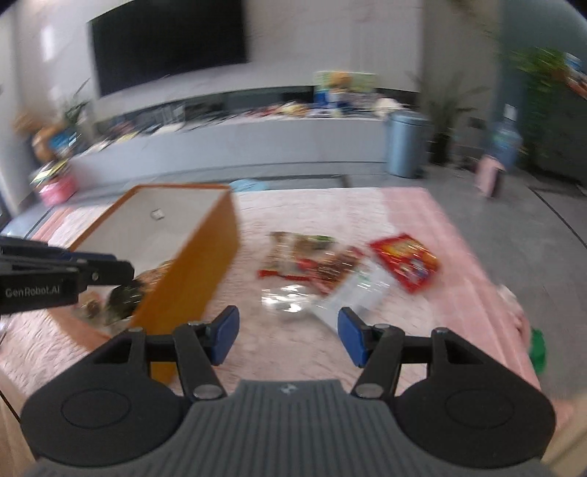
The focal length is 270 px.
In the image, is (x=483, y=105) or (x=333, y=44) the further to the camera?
(x=483, y=105)

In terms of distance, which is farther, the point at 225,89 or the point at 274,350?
the point at 225,89

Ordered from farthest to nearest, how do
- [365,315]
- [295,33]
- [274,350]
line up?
[295,33] > [365,315] > [274,350]

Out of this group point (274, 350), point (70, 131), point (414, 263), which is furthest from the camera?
point (70, 131)

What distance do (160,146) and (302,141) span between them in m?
0.979

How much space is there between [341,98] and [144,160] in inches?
56.40

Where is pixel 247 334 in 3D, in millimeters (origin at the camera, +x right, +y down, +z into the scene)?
(-55, 116, 349)

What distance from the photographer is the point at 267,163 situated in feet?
5.829

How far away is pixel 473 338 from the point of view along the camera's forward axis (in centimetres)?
30.9

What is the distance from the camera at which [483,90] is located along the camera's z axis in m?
1.532

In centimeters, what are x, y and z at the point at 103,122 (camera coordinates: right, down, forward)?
(-154.8, -103.0, 172.5)

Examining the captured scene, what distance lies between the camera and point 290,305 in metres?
0.369

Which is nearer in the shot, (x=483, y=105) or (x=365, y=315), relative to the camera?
(x=365, y=315)

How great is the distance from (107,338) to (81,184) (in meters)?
2.293

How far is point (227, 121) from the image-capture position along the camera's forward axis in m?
1.664

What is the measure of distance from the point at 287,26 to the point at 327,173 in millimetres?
1043

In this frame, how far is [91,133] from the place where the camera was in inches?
67.88

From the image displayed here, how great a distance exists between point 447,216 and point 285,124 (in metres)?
1.095

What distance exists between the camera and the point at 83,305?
341mm

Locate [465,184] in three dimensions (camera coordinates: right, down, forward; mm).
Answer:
(1160, -411, 1515)

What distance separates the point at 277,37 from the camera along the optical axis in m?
1.420

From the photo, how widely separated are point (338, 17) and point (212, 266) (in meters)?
1.842

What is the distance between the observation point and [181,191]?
452mm
